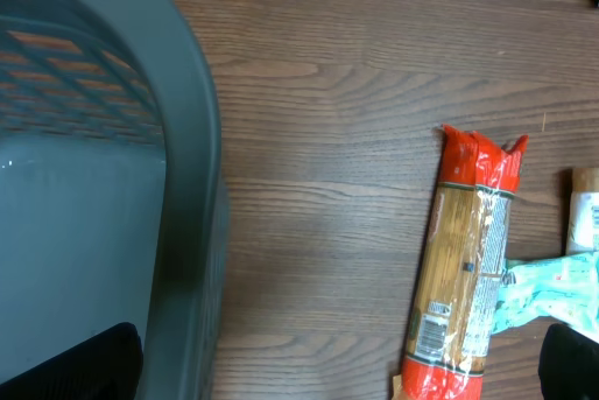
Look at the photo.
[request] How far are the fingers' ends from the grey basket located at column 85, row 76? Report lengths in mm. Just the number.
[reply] 193
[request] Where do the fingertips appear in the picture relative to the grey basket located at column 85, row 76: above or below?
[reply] below
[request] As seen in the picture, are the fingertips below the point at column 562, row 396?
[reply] no
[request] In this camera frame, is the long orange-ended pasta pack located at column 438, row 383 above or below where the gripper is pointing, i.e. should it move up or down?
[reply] down
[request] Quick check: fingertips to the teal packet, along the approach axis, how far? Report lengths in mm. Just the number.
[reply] 244
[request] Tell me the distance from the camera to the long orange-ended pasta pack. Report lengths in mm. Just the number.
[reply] 376
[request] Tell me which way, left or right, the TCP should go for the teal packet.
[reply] right
